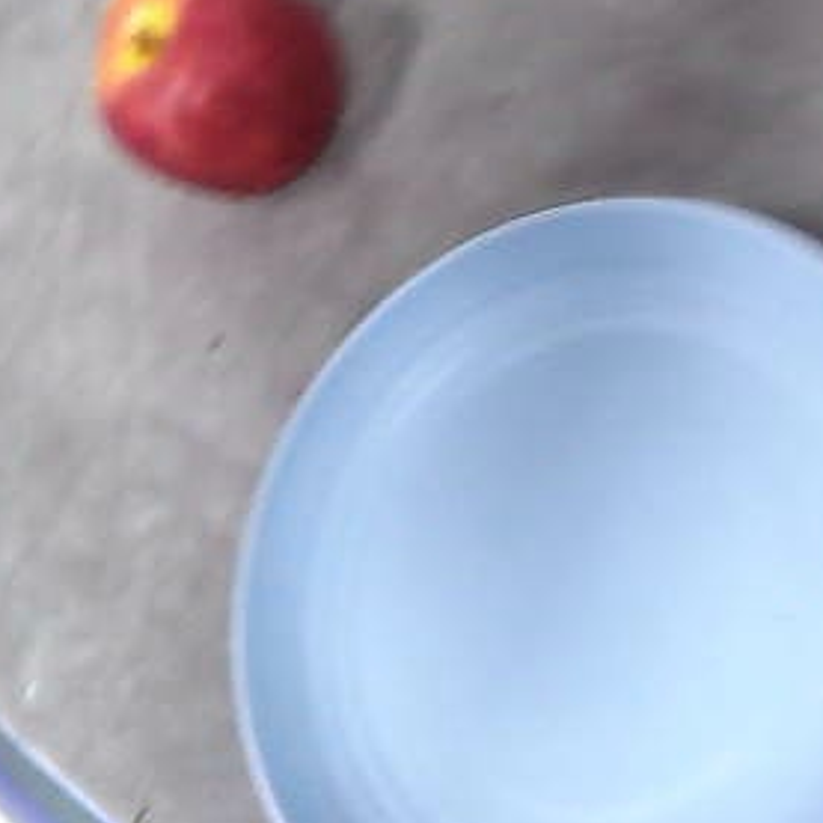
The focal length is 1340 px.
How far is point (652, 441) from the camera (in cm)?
33.8
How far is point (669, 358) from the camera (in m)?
0.34
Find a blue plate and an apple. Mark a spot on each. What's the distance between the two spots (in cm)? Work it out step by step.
Blue plate: at (619, 554), depth ≈ 33.8 cm
Apple: at (218, 57), depth ≈ 39.3 cm
Offset in the image plane ≈ 18.2 cm
Depth offset = 39.3 - 33.8 = 5.5 cm
Total distance = sqrt(offset in the image plane^2 + depth offset^2) = sqrt(18.2^2 + 5.5^2) = 19.0 cm
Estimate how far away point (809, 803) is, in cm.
29.2
